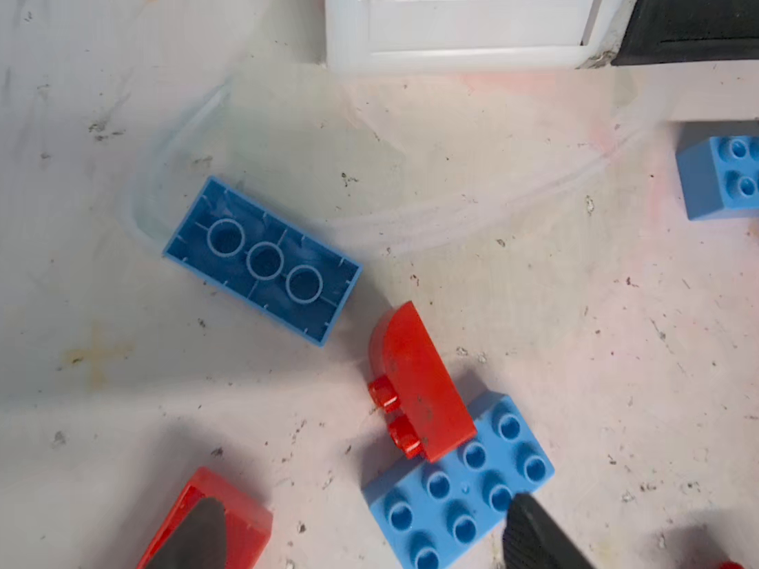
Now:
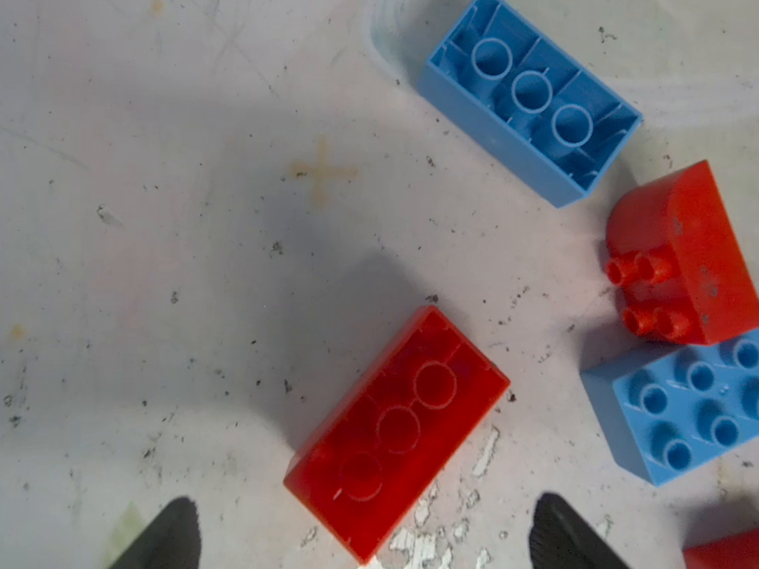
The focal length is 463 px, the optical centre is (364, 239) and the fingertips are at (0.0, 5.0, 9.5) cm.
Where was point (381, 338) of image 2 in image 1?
[168, 503]
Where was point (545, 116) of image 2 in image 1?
[279, 280]
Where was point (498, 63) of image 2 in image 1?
[233, 241]
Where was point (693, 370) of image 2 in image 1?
[432, 481]
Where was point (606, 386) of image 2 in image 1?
[371, 505]
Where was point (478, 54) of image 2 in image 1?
[213, 236]
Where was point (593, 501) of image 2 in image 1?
out of view
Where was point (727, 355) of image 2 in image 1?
[461, 459]
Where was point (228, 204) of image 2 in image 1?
[5, 405]
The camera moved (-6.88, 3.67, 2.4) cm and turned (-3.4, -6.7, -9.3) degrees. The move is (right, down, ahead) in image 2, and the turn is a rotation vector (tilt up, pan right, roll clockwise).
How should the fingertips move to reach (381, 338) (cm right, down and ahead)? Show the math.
Match in image 1: (168, 503)
Lens distortion: small
With the camera's turn undone = (168, 503) rotated by (3.4, 6.7, 9.3) degrees = (199, 429)
Shift in x = 199 − 381 = -182 px
Pixels from centre = 199 − 364 = -165 px
Depth = (focal length × move right − pixels from centre × move ahead) ÷ shift = (463 × (-6.88) − (-165) × 2.4) ÷ (-182) = (-3185.44 − (-396)) ÷ (-182) = -2789.44 ÷ (-182) = 15.3 cm
Right of the camera ≈ 0.6 cm
Down from the camera ≈ 3.0 cm
From the fingertips = (right, down, depth) − fingertips = (0.6, 3.0, 15.3) − (0.0, 5.0, 9.5) = (0.6, -2.0, 5.8) cm
Is that point where the fingertips would close? no
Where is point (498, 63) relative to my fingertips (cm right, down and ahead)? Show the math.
Match in image 1: (233, 241)
Lens distortion: small
With the camera's turn undone = (233, 241) rotated by (3.4, 6.7, 9.3) degrees = (293, 197)
Shift in x = 293 − 498 = -205 px
Pixels from centre = 293 − 364 = -71 px
Depth = (focal length × move right − pixels from centre × move ahead) ÷ shift = (463 × (-6.88) − (-71) × 2.4) ÷ (-205) = (-3185.44 − (-170.4)) ÷ (-205) = -3015.04 ÷ (-205) = 14.7 cm
Right of the camera ≈ 4.3 cm
Down from the camera ≈ -5.2 cm
From the fingertips = (right, down, depth) − fingertips = (4.3, -5.2, 14.7) − (0.0, 5.0, 9.5) = (4.3, -10.2, 5.2) cm
Is that point where the fingertips would close? no
